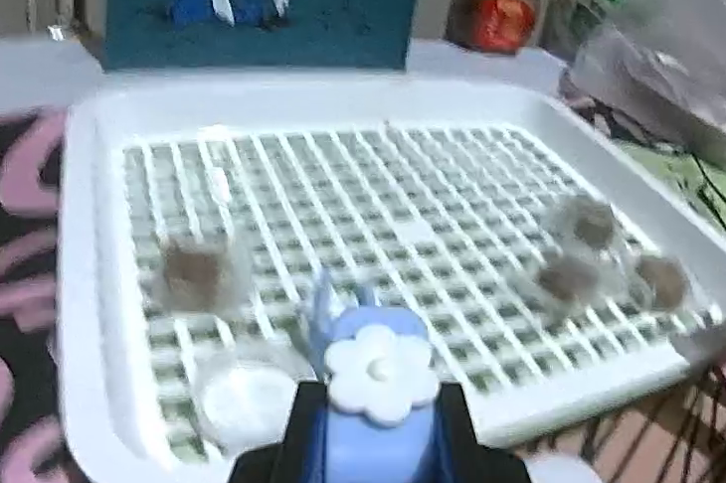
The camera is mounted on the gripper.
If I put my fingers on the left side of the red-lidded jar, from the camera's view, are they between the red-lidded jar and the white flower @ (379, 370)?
yes
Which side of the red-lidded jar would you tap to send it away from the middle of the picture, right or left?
left
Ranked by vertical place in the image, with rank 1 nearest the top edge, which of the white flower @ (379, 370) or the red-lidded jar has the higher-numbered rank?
the white flower
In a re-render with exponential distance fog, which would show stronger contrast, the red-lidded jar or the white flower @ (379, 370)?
the white flower
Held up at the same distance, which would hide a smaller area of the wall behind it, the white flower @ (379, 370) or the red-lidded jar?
the white flower
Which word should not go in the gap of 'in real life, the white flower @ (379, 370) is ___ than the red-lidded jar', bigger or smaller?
bigger
